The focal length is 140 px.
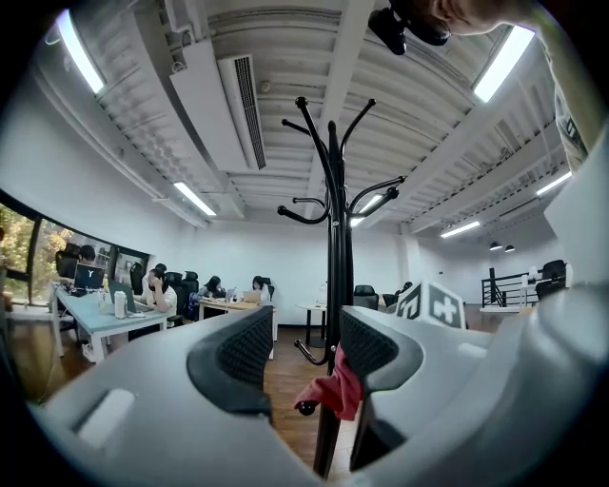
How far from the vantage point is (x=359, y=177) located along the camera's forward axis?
2.335 metres

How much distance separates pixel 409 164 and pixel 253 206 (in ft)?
11.547

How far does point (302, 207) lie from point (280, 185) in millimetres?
932

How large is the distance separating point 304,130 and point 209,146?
1.775 meters

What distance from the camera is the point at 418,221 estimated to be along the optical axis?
3294mm

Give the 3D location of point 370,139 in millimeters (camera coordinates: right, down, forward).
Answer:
(837, -1322, 1591)

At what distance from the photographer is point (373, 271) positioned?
11.000ft

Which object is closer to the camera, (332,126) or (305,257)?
(332,126)

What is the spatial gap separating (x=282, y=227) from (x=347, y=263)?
11.060 feet

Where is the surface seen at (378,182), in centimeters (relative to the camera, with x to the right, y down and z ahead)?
(130.3, -104.7, 239.1)

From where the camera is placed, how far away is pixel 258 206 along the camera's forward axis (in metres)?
3.609

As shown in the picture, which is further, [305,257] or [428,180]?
[305,257]

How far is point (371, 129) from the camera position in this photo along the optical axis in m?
1.456

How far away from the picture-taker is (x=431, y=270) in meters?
3.253

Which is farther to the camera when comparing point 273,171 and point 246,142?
point 273,171

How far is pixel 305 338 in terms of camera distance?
8.363 ft

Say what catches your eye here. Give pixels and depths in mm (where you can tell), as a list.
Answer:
- pole (333, 286): 268 mm
- cloth (338, 391)

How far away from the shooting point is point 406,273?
128.75 inches
